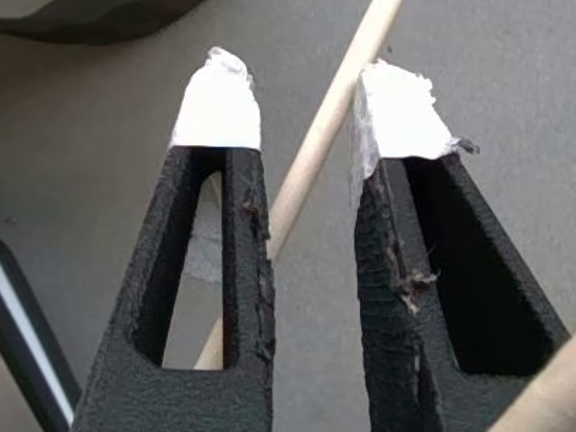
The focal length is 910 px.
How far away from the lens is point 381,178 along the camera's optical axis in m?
0.10

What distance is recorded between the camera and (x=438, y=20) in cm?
68.3

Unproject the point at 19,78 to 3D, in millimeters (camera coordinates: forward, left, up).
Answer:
(701, 212, 109)

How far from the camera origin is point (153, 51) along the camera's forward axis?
696 millimetres

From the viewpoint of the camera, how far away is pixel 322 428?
716 millimetres

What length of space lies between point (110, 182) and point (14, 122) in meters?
0.09

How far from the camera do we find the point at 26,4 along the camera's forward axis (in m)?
0.43

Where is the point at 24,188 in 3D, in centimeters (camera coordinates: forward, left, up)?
(70.8, 20.7, 2.2)

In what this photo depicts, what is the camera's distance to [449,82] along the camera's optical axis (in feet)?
2.25

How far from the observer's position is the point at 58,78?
700 millimetres

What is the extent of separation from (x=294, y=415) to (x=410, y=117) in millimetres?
632

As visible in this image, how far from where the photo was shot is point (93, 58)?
0.70 m

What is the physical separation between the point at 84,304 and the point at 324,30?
0.923 ft

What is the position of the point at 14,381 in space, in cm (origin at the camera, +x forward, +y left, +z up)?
(46.9, 14.0, -8.4)

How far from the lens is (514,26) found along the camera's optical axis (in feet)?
2.23
